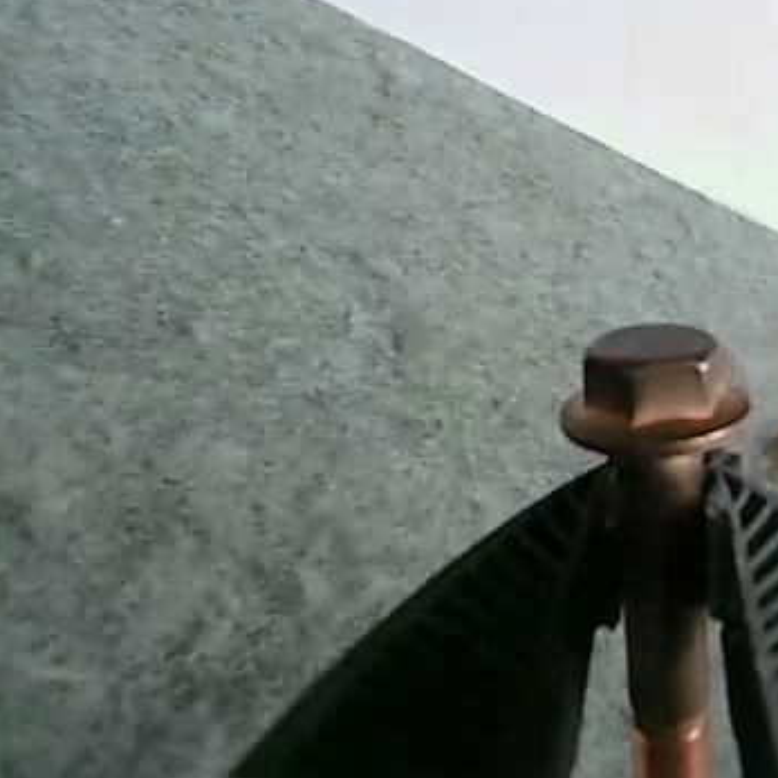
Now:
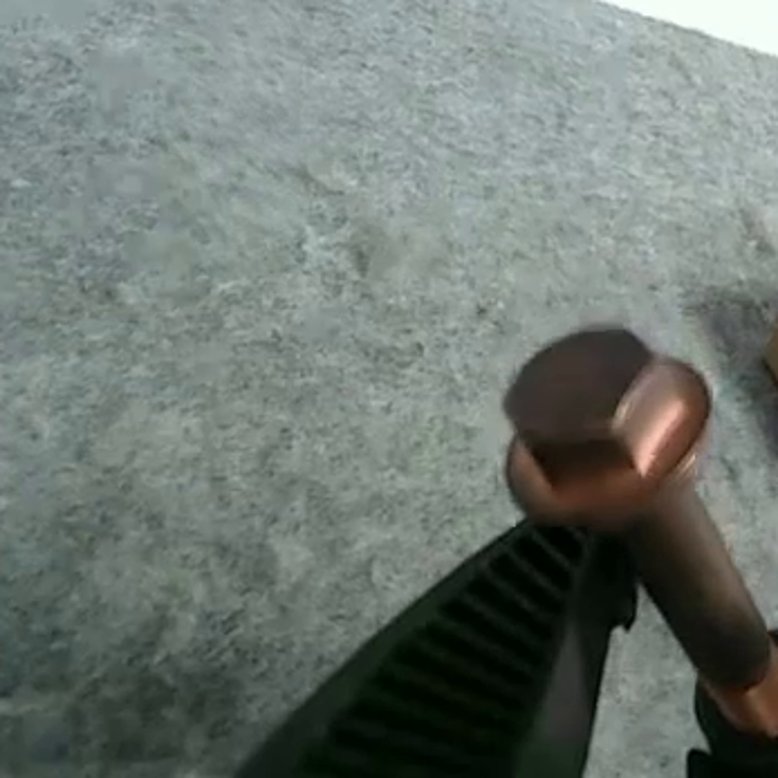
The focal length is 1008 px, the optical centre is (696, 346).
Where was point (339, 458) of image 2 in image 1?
[362, 509]
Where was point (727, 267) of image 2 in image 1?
hidden
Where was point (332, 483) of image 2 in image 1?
[355, 529]
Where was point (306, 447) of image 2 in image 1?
[335, 493]
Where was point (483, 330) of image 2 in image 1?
[495, 420]
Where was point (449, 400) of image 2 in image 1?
[460, 476]
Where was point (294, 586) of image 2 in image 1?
[314, 614]
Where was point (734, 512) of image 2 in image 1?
hidden
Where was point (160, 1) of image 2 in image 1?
[251, 87]
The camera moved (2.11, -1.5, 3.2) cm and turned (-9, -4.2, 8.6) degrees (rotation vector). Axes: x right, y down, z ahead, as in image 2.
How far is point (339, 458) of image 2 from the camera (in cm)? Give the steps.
Same point in image 1: (362, 509)
Lens distortion: small
Corrected for the turn = (362, 509) rotated by (9, 4.2, -8.6) degrees = (462, 389)
Shift in x = 462 - 339 = 123 px
Pixels from centre = 462 - 696 = -234 px
Depth = (focal length * move right - pixels from centre * move ahead) / shift = (1008 * 2.11 - (-234) * 3.2) / 123 = (2126.88 - (-748.8)) / 123 = 2875.68 / 123 = 23.4 cm
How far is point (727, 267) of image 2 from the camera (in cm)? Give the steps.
Same point in image 1: hidden, so can't triangulate
Depth ~ 37.0 cm
